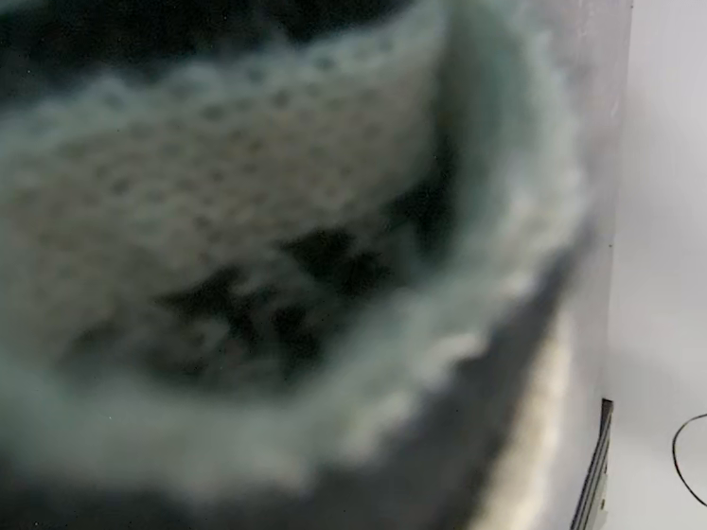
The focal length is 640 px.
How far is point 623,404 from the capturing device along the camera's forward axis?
2.121ft

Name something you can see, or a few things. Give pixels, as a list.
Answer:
- scarf (196, 262)

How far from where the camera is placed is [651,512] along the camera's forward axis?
2.223 ft

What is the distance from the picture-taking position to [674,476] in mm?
650

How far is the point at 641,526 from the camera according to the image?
0.690 m

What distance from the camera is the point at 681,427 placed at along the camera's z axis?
0.629m

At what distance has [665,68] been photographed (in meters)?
0.529

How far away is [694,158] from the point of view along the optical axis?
541 mm
